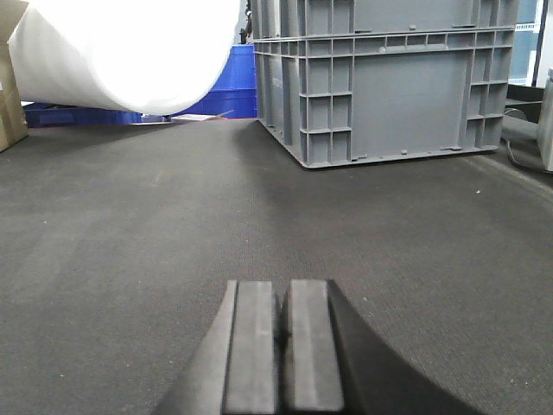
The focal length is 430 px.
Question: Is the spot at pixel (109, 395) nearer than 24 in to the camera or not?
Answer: yes

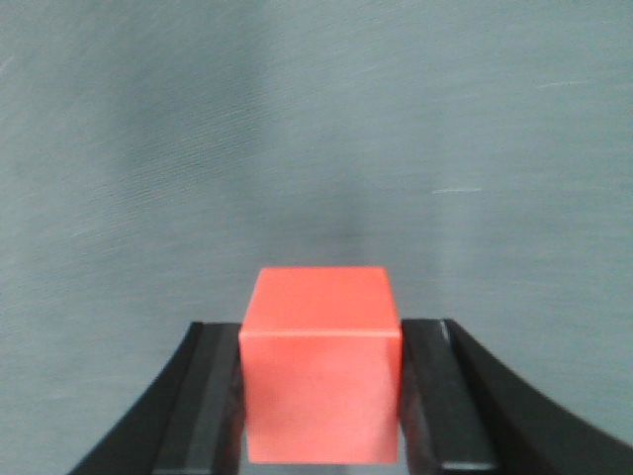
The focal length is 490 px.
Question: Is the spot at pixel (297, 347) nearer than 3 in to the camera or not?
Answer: no

